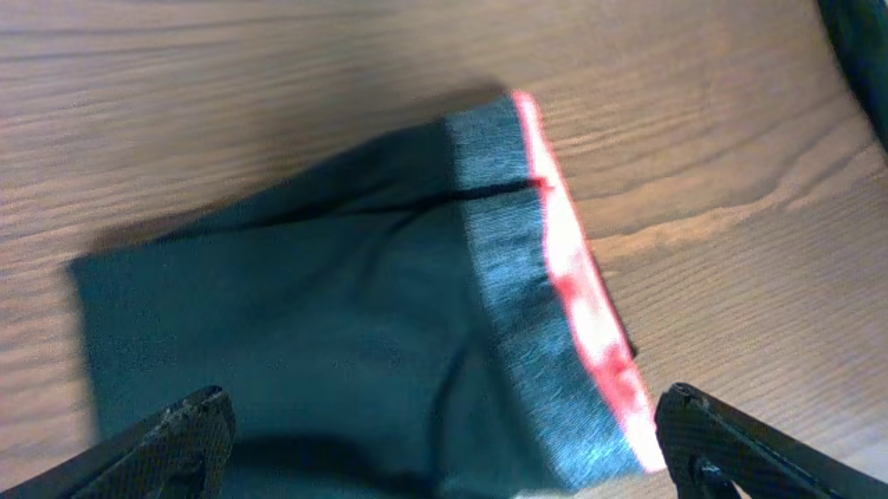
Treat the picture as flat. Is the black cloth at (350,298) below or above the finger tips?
above
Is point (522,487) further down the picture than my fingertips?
yes
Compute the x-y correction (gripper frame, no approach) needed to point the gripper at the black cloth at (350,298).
4.7 centimetres to the left, then 4.4 centimetres down
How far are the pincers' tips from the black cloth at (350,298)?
13.1 centimetres
